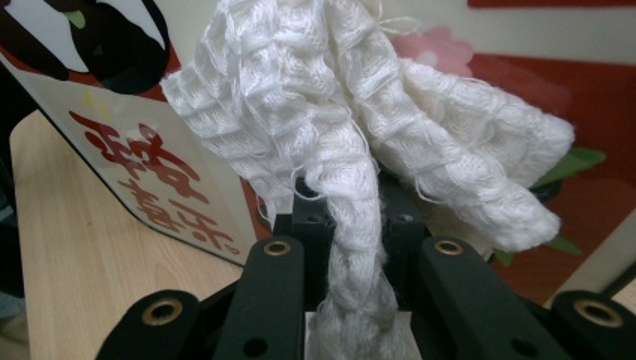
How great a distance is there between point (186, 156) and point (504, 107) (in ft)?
0.473

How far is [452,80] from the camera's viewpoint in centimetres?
7.7

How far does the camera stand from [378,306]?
77 millimetres

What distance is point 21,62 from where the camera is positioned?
0.558 ft

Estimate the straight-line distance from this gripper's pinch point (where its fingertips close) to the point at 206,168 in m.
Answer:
0.088

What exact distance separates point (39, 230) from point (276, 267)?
38.6 centimetres

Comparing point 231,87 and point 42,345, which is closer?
point 231,87

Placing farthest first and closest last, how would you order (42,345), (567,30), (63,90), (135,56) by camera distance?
(42,345), (63,90), (135,56), (567,30)

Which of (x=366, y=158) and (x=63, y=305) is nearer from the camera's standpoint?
(x=366, y=158)

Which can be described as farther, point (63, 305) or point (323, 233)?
point (63, 305)

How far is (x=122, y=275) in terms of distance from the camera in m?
0.280

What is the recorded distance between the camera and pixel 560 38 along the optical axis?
0.077 m

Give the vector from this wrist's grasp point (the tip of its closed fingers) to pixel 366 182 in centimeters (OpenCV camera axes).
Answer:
(0.3, -0.6, -3.2)

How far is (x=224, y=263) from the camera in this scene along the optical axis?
0.259 metres

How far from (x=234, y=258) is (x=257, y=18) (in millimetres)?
203

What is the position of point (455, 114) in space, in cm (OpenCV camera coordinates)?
(3.4, -1.6, 7.9)

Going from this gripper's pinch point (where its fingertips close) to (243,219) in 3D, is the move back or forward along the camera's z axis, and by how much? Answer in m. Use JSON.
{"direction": "forward", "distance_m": 0.080}

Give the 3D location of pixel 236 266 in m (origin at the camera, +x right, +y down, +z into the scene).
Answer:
(-0.063, 0.068, 0.255)

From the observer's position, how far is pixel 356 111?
8.5 cm

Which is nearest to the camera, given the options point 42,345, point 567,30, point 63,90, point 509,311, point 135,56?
point 509,311

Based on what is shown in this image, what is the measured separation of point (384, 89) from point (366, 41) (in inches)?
0.47

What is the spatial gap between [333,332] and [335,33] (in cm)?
7.1

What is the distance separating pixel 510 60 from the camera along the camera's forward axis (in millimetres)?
75

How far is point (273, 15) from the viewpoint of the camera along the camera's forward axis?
0.075 meters

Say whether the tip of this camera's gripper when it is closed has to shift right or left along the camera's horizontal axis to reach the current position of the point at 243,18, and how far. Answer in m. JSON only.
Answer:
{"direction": "left", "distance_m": 0.026}

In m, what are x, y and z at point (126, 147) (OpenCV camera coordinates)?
(-0.111, -0.019, 0.189)

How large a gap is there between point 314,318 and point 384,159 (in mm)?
46
